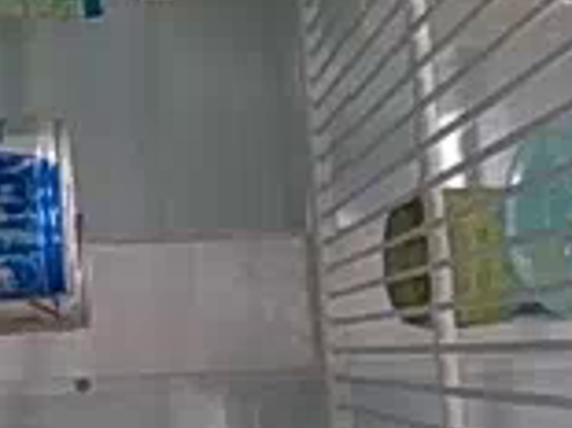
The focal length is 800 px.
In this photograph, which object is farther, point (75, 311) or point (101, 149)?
point (101, 149)

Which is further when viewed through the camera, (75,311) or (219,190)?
(219,190)

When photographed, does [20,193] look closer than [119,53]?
Yes

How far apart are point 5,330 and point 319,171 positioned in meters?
0.240

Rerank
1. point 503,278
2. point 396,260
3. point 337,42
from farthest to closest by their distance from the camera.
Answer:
point 337,42, point 396,260, point 503,278

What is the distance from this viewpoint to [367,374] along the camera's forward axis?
1.572 feet

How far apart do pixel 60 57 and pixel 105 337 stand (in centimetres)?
18.6

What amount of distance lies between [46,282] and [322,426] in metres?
0.327

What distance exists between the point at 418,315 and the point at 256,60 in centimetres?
23.9

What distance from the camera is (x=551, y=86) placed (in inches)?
22.79

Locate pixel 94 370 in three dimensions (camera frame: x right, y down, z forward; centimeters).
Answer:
(-11.9, 9.7, 48.0)

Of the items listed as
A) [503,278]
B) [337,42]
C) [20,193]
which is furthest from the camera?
[337,42]

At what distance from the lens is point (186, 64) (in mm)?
528

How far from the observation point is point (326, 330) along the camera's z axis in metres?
0.494

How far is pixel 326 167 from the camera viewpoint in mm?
511

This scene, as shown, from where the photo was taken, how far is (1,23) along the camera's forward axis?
20.08 inches

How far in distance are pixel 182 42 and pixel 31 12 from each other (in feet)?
0.534

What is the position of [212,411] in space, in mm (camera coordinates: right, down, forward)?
(-47, 124, 496)

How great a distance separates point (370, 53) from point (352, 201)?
0.266ft

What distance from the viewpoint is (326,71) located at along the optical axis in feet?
1.663

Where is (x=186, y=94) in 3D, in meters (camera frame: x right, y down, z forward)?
(-0.066, -0.078, 0.526)

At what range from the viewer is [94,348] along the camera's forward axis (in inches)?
18.93

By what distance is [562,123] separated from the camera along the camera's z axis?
262mm
